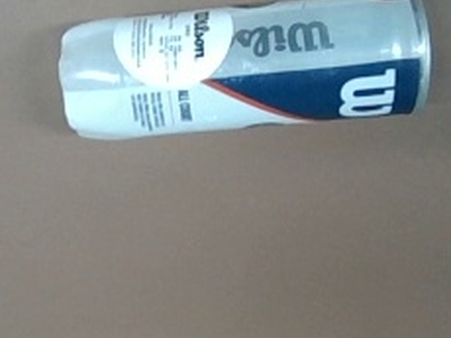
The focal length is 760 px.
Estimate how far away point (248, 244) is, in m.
0.54
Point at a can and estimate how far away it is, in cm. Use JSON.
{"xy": [244, 65], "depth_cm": 43.3}
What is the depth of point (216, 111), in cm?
44.4
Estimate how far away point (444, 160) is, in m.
0.51
